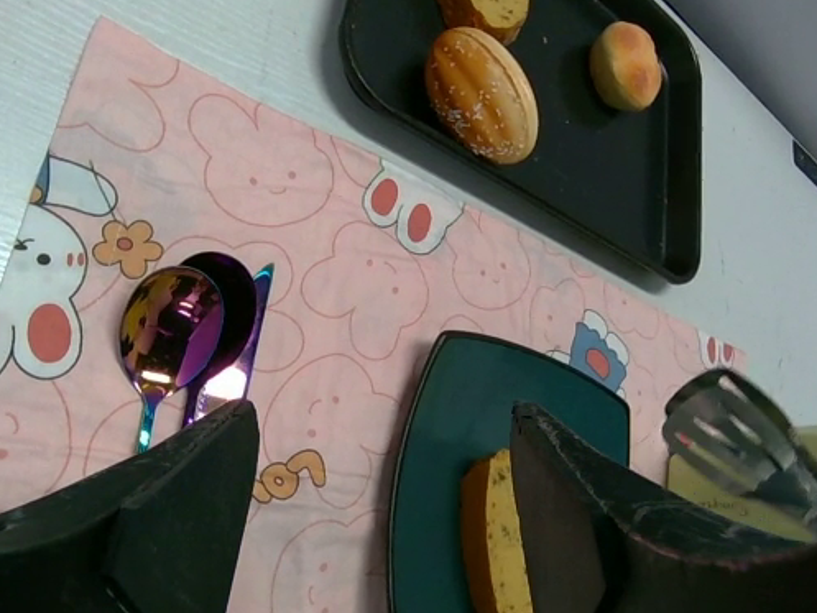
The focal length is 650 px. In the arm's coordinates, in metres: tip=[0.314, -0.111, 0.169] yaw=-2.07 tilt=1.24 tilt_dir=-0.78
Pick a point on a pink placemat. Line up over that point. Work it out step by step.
Pink placemat: at (166, 168)
Spot straight below the gripper: (160, 455)
Gap right in the picture: about -0.012 m
Gap up in the picture: about 0.124 m
Picture right, in the arm's axes = (cos(yaw), sin(yaw)) = (cos(-2.07), sin(-2.07)) = (-0.479, -0.878)
Picture up, in the arm's axes = (-sin(yaw), cos(yaw)) = (0.878, -0.479)
Move = gap right * picture right + gap up * picture up = -0.012 * (-0.479, -0.878) + 0.124 * (0.878, -0.479) = (0.115, -0.049) m
New position = tip + move = (0.314, -0.111) + (0.115, -0.049) = (0.429, -0.160) m
Distance to move = sqrt(0.115^2 + (-0.049)^2) = 0.125 m
Already lined up (within 0.02 m)? 0.125 >= 0.02, so no
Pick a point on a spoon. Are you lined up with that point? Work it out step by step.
Spoon: at (175, 313)
Spot straight below the gripper: (160, 455)
Gap right in the picture: about -0.009 m, ignoring height (the point only appears right of the landing spot because of the viewpoint)
Gap up in the picture: about 0.052 m
Picture right, in the arm's axes = (cos(yaw), sin(yaw)) = (cos(-2.07), sin(-2.07)) = (-0.479, -0.878)
Picture up, in the arm's axes = (-sin(yaw), cos(yaw)) = (0.878, -0.479)
Move = gap right * picture right + gap up * picture up = -0.009 * (-0.479, -0.878) + 0.052 * (0.878, -0.479) = (0.050, -0.017) m
New position = tip + move = (0.314, -0.111) + (0.050, -0.017) = (0.364, -0.128) m
Distance to move = sqrt(0.050^2 + (-0.017)^2) = 0.053 m
Lined up (within 0.02 m)? 0.053 >= 0.02, so no
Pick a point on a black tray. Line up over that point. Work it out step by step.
Black tray: at (620, 176)
Spot straight below the gripper: (160, 455)
Gap right in the picture: about 0.327 m
Gap up in the picture: about 0.234 m
Picture right, in the arm's axes = (cos(yaw), sin(yaw)) = (cos(-2.07), sin(-2.07)) = (-0.479, -0.878)
Picture up, in the arm's axes = (-sin(yaw), cos(yaw)) = (0.878, -0.479)
Move = gap right * picture right + gap up * picture up = 0.327 * (-0.479, -0.878) + 0.234 * (0.878, -0.479) = (0.049, -0.399) m
New position = tip + move = (0.314, -0.111) + (0.049, -0.399) = (0.363, -0.510) m
Distance to move = sqrt(0.049^2 + (-0.399)^2) = 0.402 m
Already lined up (within 0.02 m)? 0.402 >= 0.02, so no
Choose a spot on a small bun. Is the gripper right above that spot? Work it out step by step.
Small bun: at (623, 61)
Spot straight below the gripper: (160, 455)
Gap right in the picture: about 0.291 m
Gap up in the picture: about 0.302 m
Picture right, in the arm's axes = (cos(yaw), sin(yaw)) = (cos(-2.07), sin(-2.07)) = (-0.479, -0.878)
Picture up, in the arm's axes = (-sin(yaw), cos(yaw)) = (0.878, -0.479)
Move = gap right * picture right + gap up * picture up = 0.291 * (-0.479, -0.878) + 0.302 * (0.878, -0.479) = (0.126, -0.400) m
New position = tip + move = (0.314, -0.111) + (0.126, -0.400) = (0.440, -0.511) m
Distance to move = sqrt(0.126^2 + (-0.400)^2) = 0.419 m
Lined up (within 0.02 m)? 0.419 >= 0.02, so no
